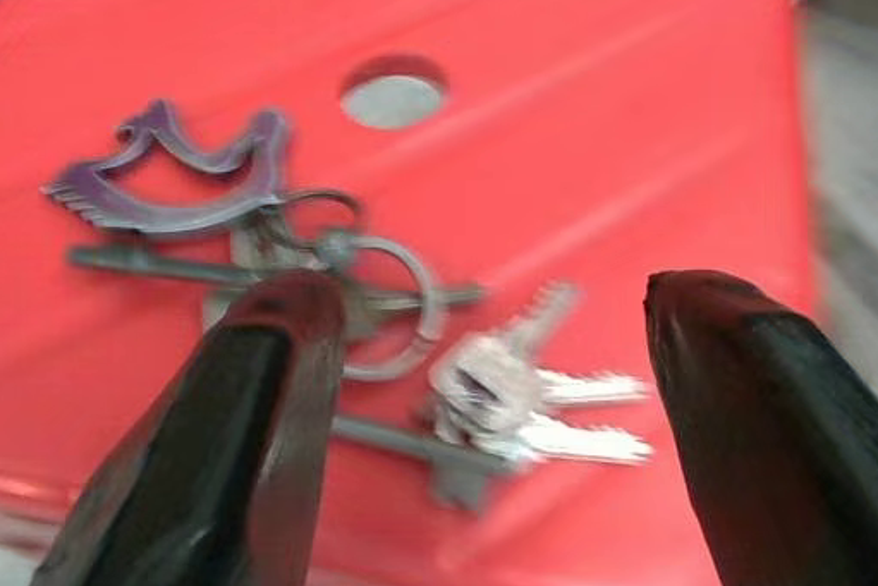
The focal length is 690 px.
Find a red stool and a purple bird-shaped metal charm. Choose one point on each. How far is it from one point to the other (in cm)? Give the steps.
Red stool: pixel (602, 26), depth ≈ 21.9 cm
Purple bird-shaped metal charm: pixel (86, 189), depth ≈ 17.0 cm
Offset in the image plane ≈ 14.7 cm
Depth offset = 21.9 − 17.0 = 4.9 cm
Distance = √(offset in the image plane² + depth offset²) = √(14.7² + 4.9²) = 15.5 cm
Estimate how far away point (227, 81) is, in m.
0.195
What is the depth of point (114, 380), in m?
0.153
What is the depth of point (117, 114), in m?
0.187
